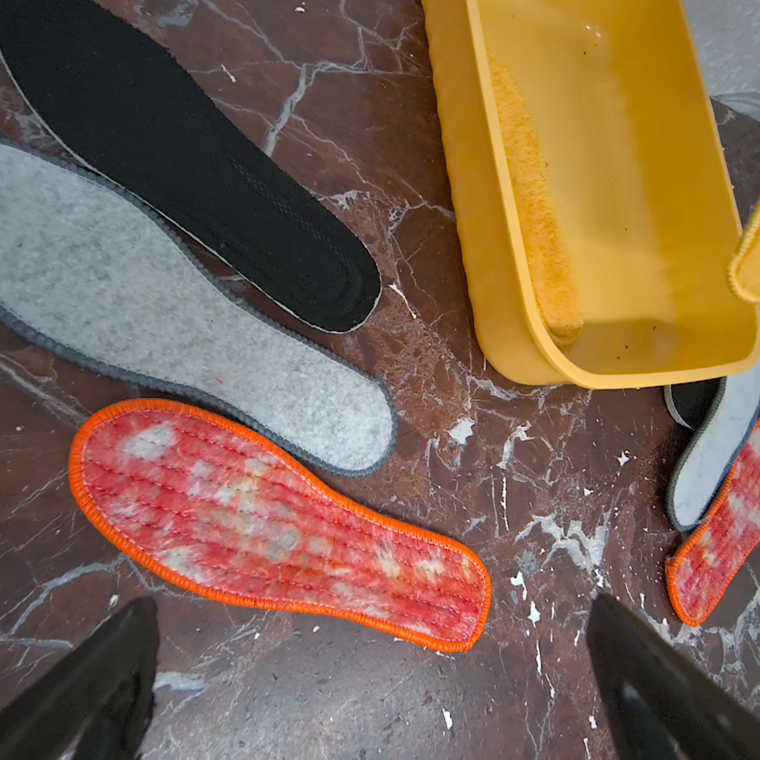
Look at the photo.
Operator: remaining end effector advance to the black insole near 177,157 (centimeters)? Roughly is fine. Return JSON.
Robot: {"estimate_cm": 19}
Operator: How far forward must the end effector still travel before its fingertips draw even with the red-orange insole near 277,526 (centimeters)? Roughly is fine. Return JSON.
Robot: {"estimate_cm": 10}
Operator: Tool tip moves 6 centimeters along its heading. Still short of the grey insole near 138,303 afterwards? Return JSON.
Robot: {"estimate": true}
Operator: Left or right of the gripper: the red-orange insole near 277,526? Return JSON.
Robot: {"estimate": "left"}
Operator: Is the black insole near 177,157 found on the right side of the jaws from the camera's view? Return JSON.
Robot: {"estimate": false}
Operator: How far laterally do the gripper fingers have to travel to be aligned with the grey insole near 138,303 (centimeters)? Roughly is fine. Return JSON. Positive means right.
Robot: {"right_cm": -12}
